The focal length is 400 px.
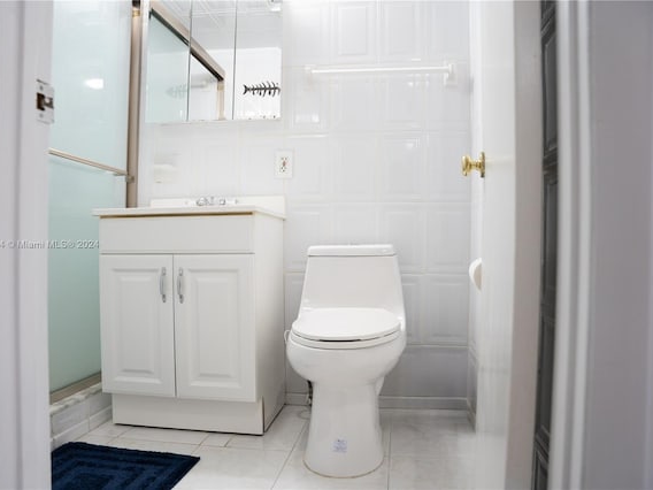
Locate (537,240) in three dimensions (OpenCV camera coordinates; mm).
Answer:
(268, -5, 510)

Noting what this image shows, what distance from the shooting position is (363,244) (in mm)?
1862

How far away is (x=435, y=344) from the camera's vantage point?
184 centimetres

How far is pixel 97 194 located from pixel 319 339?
1.30 meters

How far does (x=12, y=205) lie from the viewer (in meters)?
0.47

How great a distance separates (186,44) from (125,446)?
184 cm

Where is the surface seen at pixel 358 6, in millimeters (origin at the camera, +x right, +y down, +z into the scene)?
(148, -1124, 1876)

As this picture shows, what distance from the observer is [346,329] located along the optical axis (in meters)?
1.28

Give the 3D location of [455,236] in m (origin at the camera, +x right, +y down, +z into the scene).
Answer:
(0.59, -0.04, 1.83)

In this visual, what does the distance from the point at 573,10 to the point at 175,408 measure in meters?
1.72

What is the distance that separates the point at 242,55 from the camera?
194 cm

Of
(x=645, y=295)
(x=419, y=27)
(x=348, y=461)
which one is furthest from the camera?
(x=419, y=27)

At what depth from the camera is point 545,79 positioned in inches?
21.7

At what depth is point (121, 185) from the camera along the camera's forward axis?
1.98 meters

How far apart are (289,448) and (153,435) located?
551 millimetres

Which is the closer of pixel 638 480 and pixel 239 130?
pixel 638 480

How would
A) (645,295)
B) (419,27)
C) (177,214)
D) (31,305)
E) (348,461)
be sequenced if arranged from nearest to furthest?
(645,295)
(31,305)
(348,461)
(177,214)
(419,27)

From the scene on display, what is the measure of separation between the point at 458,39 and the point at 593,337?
5.89 feet

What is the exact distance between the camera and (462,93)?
6.00 ft

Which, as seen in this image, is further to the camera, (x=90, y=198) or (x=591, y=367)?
(x=90, y=198)

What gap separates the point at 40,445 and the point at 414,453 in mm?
1234

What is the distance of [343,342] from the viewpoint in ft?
3.92

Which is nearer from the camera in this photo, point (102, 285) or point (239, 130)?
point (102, 285)
